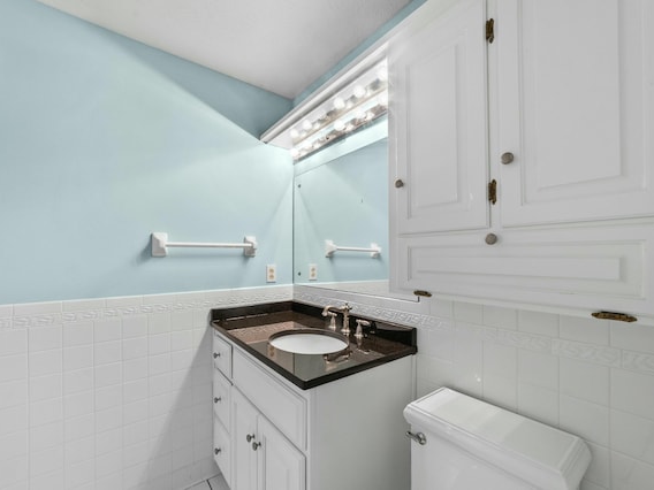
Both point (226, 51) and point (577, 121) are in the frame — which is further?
point (226, 51)

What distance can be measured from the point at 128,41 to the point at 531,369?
236cm

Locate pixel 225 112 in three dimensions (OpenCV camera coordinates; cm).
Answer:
(-64, -84, 189)

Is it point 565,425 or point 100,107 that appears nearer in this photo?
point 565,425

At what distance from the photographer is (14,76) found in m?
1.35

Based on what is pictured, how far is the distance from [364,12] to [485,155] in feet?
3.61

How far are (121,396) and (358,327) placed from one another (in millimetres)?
1249

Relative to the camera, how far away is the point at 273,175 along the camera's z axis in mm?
2064

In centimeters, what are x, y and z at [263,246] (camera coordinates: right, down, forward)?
(-42, 1, 201)

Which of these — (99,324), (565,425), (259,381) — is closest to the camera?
(565,425)

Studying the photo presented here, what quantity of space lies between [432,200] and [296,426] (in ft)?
2.79

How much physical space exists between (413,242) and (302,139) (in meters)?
1.26

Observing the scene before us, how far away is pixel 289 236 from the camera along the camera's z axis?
213 centimetres

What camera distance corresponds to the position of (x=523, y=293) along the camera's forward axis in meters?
0.73

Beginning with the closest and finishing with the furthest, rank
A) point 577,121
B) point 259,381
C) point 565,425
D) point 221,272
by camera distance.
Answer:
point 577,121 → point 565,425 → point 259,381 → point 221,272

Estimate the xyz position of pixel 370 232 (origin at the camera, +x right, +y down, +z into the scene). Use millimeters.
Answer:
(228, -63, 1536)

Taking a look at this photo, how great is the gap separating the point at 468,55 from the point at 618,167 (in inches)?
19.6

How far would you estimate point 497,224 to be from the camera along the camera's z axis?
0.77 m

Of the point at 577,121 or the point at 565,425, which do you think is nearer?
the point at 577,121

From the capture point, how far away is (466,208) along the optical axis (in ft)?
2.76

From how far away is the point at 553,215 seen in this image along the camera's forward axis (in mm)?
669

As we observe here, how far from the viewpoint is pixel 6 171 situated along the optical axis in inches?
52.4

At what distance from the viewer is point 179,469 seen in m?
1.67
